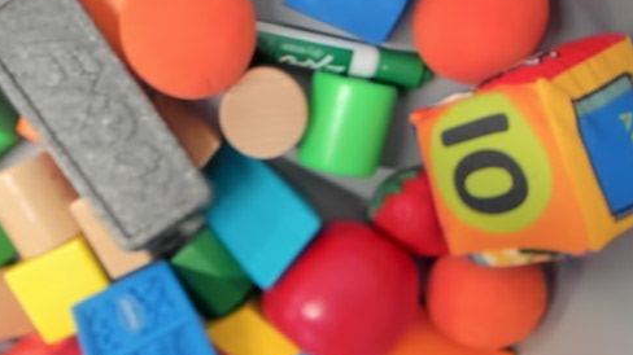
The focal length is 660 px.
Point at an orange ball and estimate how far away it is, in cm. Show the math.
Location: (187, 23)
Opposite edges: (125, 5), (254, 48)
Size in pixels = sqrt((254 - 125)^2 + (48 - 5)^2) = 136 px
Physical size ≈ 5.8 cm
Distance from the camera = focal length * physical size / size in pixels = 660 * 5.8 / 136 = 28.1 cm
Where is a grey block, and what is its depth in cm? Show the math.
Location: (34, 36)
Opposite edges: (46, 141), (134, 79)
Size in pixels = sqrt((134 - 46)^2 + (141 - 79)^2) = 108 px
Physical size ≈ 4.9 cm
Distance from the camera = focal length * physical size / size in pixels = 660 * 4.9 / 108 = 29.9 cm
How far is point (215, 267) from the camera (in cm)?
35.2
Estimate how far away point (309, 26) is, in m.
0.340
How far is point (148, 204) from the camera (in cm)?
30.6
